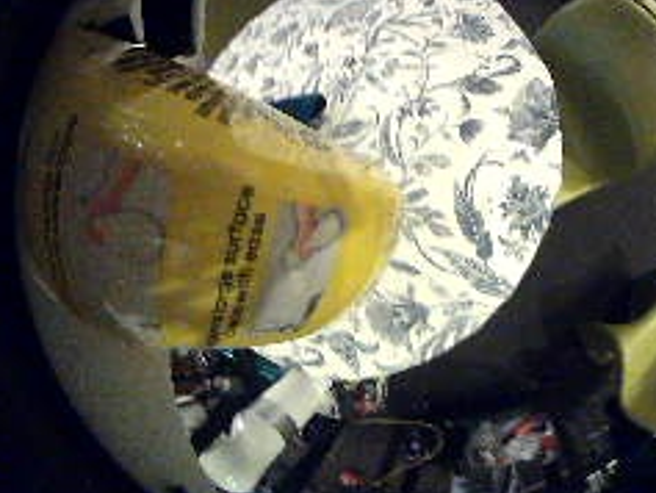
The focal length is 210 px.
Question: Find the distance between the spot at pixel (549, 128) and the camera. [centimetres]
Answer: ~13 cm.

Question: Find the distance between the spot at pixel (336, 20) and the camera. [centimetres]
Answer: ~28 cm.

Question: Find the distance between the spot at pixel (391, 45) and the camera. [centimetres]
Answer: ~23 cm.

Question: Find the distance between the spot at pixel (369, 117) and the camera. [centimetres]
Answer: ~27 cm.

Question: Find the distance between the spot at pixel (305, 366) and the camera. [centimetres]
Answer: ~38 cm.

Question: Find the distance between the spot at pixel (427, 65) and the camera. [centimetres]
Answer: ~21 cm.

